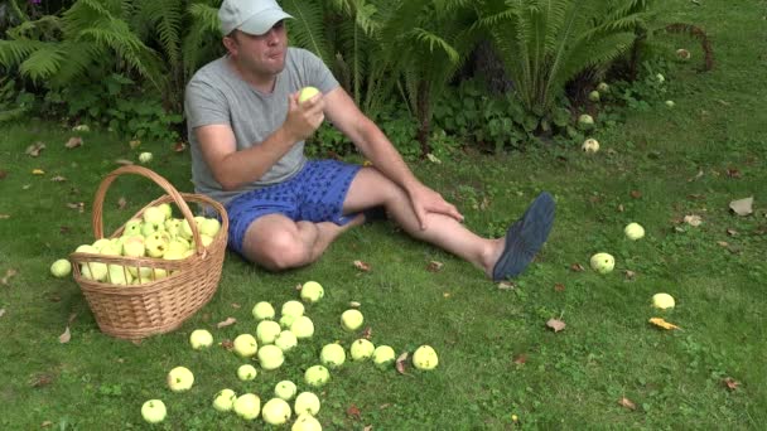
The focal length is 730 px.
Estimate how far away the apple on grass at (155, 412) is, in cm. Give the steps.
Edge pixels: (140, 411), (167, 411)
Real size ~ 11.5 cm
Apparent size = 167 - 140 = 27 px
Distance from the camera = focal length * real size / apparent size = 730 * 11.5 / 27 = 310.9 cm
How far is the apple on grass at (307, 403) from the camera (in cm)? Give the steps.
Edge pixels: (293, 404), (320, 404)
Real size ~ 11.9 cm
Apparent size = 320 - 293 = 27 px
Distance from the camera = focal length * real size / apparent size = 730 * 11.9 / 27 = 321.7 cm
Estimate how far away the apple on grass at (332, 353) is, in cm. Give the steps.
Edge pixels: (319, 355), (346, 355)
Real size ~ 12.9 cm
Apparent size = 346 - 319 = 27 px
Distance from the camera = focal length * real size / apparent size = 730 * 12.9 / 27 = 348.8 cm
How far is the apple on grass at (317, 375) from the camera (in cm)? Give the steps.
Edge pixels: (303, 375), (330, 375)
Real size ~ 12.3 cm
Apparent size = 330 - 303 = 27 px
Distance from the camera = focal length * real size / apparent size = 730 * 12.3 / 27 = 332.6 cm
